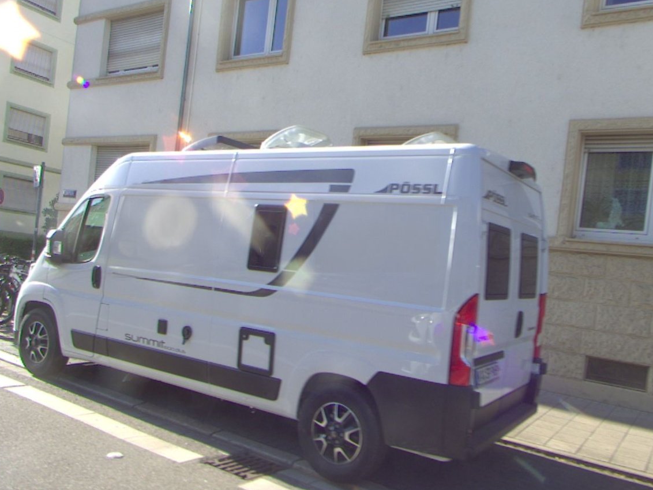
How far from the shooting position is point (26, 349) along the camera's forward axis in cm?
661

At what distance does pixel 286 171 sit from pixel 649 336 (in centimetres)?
541

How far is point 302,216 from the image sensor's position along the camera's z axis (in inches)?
178

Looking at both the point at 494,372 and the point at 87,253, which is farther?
the point at 87,253

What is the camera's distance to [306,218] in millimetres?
4487

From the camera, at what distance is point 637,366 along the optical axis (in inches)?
285

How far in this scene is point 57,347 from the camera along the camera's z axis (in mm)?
6317

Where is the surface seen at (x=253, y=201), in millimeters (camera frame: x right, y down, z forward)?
(-609, -345, 4847)

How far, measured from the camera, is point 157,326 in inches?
211

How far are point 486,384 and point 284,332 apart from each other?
159 centimetres

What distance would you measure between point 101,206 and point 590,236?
6.27 meters

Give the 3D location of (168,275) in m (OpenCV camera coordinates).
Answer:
(-1.44, 0.27, 5.29)

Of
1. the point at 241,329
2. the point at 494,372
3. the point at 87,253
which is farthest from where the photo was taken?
the point at 87,253

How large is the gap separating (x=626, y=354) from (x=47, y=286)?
7.12 metres

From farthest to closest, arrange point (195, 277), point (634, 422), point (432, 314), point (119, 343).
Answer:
point (634, 422) > point (119, 343) > point (195, 277) > point (432, 314)

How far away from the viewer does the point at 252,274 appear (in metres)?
4.75

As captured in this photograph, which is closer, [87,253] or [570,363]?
[87,253]

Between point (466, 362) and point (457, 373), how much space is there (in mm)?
111

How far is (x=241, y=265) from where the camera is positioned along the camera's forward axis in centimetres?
480

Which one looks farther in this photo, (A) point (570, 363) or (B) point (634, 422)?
(A) point (570, 363)

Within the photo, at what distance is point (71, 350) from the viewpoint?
241 inches

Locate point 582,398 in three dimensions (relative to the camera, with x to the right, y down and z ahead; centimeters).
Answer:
(348, 201, 744)

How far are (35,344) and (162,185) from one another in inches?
97.2
